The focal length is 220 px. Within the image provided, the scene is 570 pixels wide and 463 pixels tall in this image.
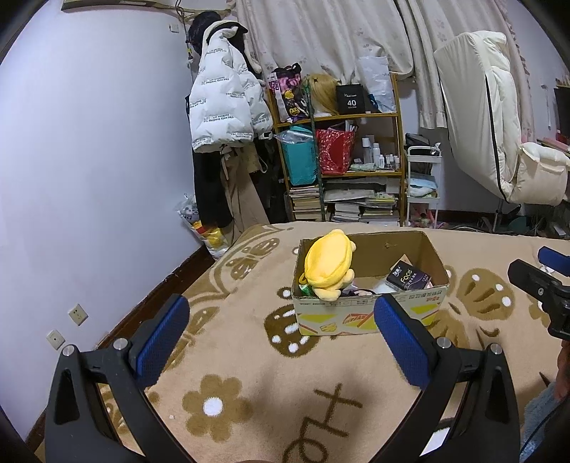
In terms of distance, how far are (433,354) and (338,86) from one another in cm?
122.9

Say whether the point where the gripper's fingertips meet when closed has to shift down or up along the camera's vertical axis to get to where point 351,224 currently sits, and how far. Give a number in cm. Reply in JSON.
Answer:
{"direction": "up", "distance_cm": 6.1}

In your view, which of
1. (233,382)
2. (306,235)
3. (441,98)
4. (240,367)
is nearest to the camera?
(233,382)

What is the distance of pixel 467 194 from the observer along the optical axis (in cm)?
110.7

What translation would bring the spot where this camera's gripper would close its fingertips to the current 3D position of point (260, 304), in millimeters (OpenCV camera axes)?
(-43, 112, 300)

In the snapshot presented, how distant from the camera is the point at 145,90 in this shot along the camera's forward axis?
3.003 ft

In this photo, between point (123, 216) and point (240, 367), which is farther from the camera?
point (123, 216)

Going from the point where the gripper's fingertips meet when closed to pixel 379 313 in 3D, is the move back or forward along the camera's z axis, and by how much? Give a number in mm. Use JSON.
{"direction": "back", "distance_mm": 29}

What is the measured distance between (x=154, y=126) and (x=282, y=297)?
1227mm

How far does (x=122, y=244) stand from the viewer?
0.94 meters

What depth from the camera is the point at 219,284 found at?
1.760 ft

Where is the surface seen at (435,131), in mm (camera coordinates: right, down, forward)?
(967, -632, 1024)

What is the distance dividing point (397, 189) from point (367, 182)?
18.7 centimetres

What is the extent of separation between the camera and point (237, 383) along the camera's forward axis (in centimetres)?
28.5

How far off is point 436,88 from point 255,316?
52.62 inches

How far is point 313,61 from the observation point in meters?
1.03

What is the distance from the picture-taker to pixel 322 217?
46.01 inches

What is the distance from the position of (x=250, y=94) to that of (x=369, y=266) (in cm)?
98.0

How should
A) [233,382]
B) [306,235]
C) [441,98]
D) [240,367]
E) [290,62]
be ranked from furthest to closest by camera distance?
[290,62] > [441,98] > [306,235] > [240,367] > [233,382]

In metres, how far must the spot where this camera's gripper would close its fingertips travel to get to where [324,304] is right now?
0.19

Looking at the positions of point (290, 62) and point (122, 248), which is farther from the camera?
point (290, 62)

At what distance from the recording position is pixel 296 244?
618 millimetres

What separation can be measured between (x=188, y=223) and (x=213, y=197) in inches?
9.60

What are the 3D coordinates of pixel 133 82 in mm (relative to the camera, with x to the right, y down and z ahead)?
(-856, -867, 824)

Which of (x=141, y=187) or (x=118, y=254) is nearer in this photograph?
(x=118, y=254)

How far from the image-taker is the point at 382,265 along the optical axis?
16.38 inches

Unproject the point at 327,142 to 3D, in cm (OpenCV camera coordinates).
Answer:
(24.4, -48.3, 109.3)
